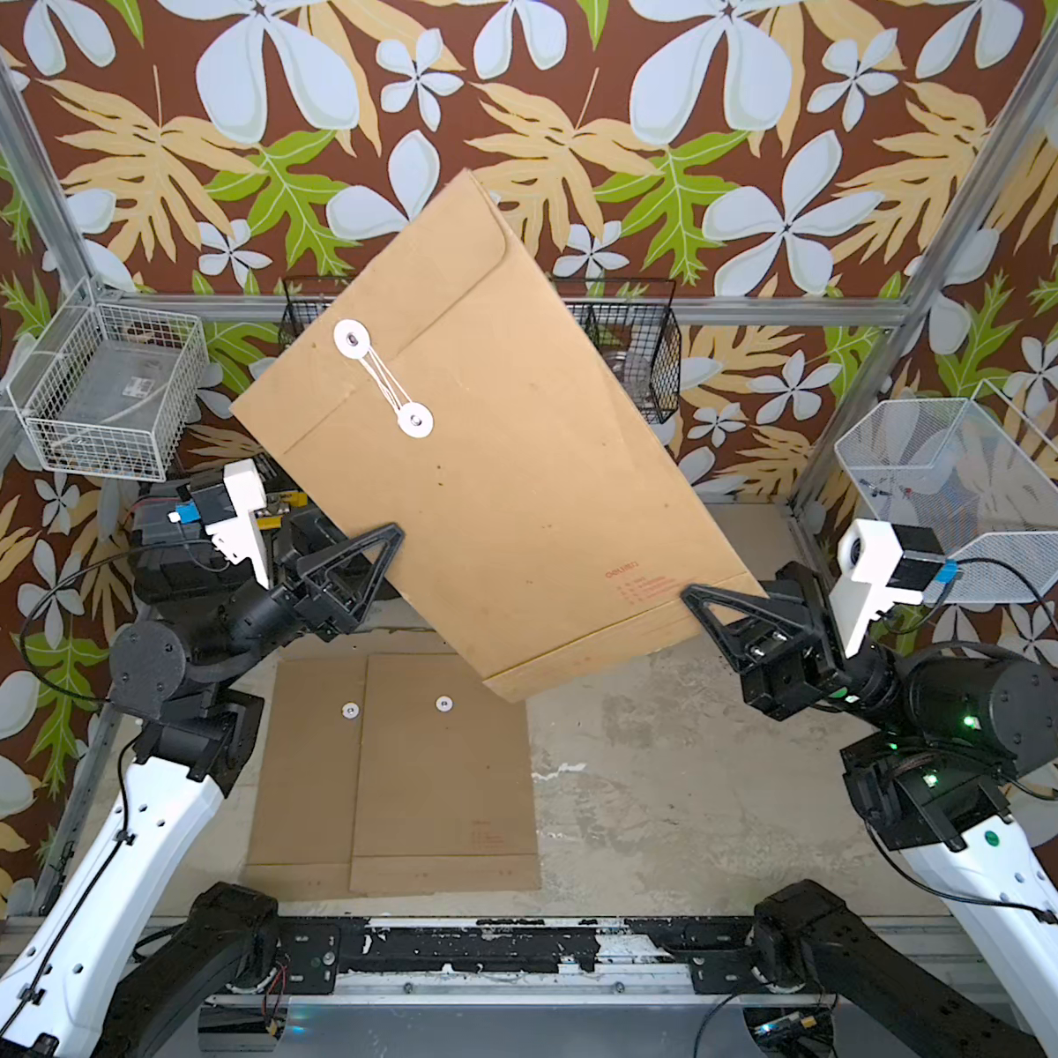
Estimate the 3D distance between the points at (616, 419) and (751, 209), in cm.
67.1
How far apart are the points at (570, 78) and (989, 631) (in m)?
0.840
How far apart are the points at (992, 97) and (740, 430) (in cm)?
51.3
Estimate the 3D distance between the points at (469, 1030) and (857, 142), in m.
1.148
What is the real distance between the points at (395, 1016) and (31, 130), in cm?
112.6
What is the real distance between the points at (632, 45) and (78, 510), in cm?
91.2
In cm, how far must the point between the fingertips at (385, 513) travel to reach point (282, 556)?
8.6
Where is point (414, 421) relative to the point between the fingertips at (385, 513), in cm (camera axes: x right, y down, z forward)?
2.9, -5.4, -8.4
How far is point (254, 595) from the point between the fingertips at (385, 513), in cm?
12.0
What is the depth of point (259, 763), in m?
0.907
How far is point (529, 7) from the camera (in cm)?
69.0
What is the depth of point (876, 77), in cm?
74.3
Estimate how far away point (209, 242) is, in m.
0.887
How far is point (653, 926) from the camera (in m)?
0.786
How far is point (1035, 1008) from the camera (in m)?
0.420
